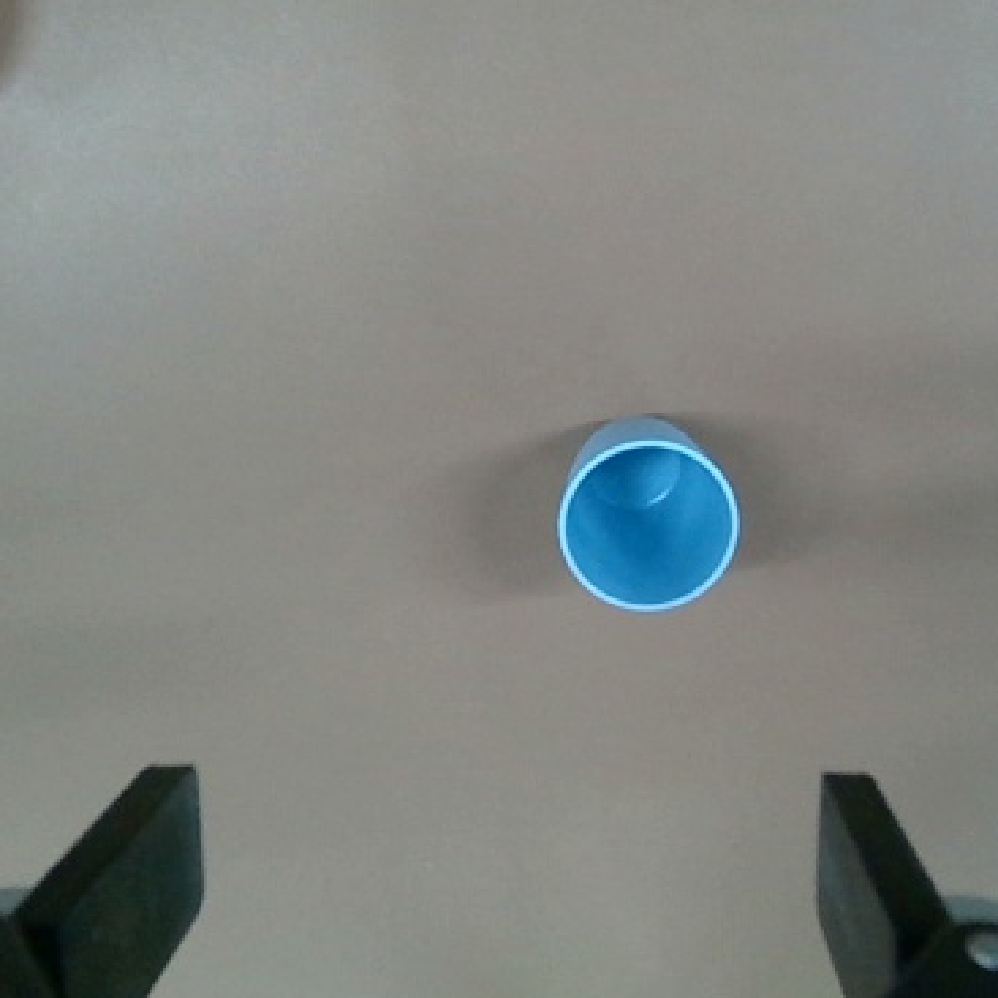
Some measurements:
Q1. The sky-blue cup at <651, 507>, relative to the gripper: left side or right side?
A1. right

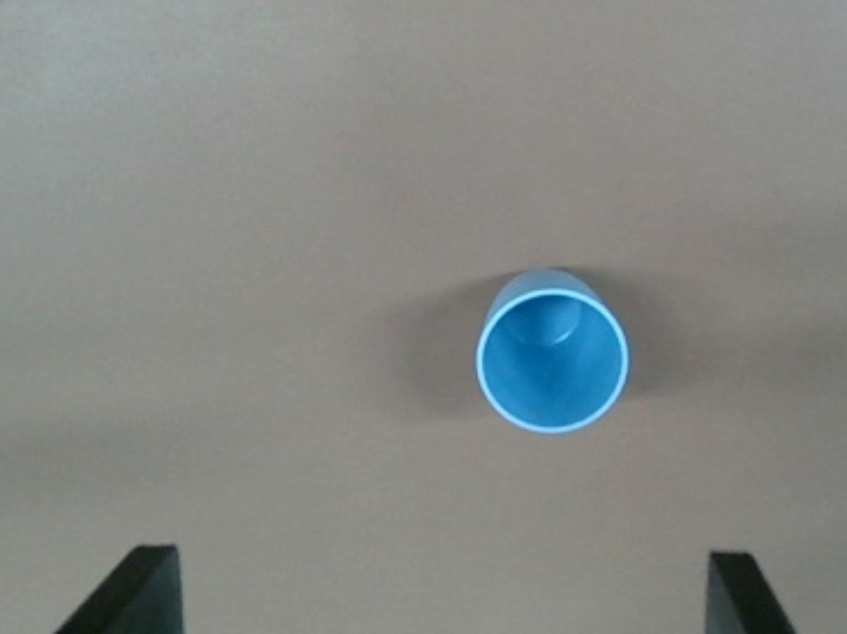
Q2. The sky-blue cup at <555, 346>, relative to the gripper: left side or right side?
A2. right

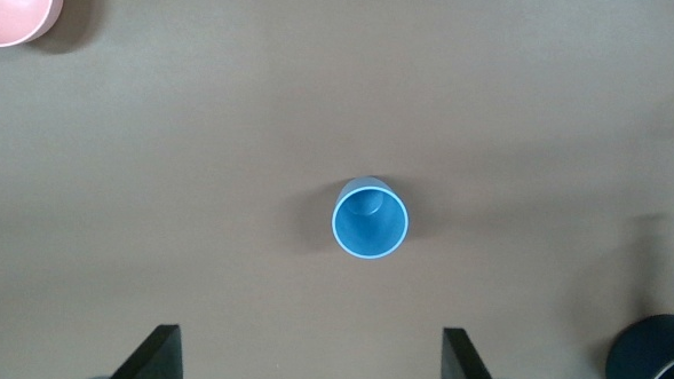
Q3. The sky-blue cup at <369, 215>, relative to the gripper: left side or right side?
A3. right

